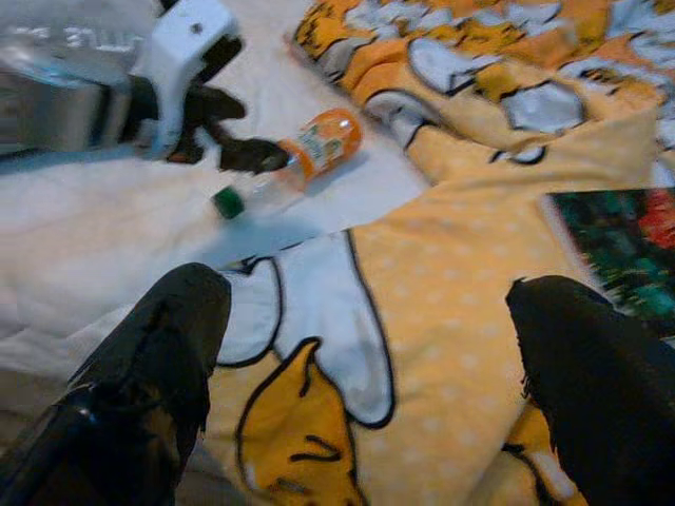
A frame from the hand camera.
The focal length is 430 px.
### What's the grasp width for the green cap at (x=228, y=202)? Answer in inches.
1.0

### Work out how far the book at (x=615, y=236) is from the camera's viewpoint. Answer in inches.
14.0

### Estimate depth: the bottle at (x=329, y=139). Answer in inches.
17.5

